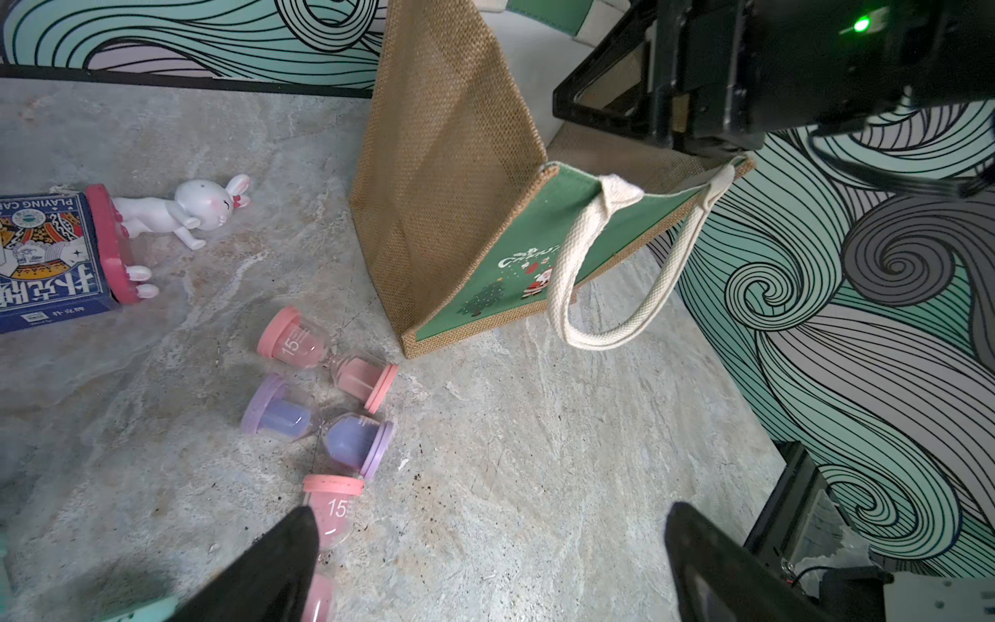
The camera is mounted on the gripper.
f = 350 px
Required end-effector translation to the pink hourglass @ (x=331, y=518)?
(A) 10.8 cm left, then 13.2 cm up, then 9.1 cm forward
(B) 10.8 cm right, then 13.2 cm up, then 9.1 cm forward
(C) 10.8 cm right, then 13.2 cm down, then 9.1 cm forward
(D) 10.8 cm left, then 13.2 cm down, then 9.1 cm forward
D
